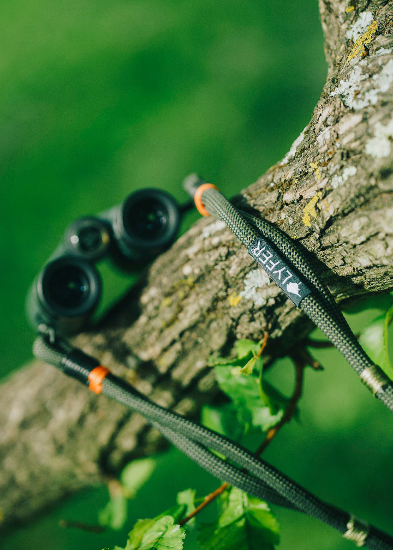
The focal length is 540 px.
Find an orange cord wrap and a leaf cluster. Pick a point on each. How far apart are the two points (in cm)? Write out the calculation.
Orange cord wrap: pixel (200, 197), depth ≈ 31.3 cm
Leaf cluster: pixel (244, 394), depth ≈ 31.1 cm
Difference in the image plane ≈ 11.5 cm
Depth difference = 31.3 - 31.1 = 0.2 cm
Total distance = √(difference in the image plane² + depth difference²) = √(11.5² + 0.2²) = 11.5 cm
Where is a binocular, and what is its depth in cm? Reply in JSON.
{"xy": [91, 245], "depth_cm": 37.9}
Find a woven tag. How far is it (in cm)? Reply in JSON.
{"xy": [278, 270], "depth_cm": 26.5}
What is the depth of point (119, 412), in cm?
38.2
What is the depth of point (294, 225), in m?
0.275
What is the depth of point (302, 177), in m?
0.271
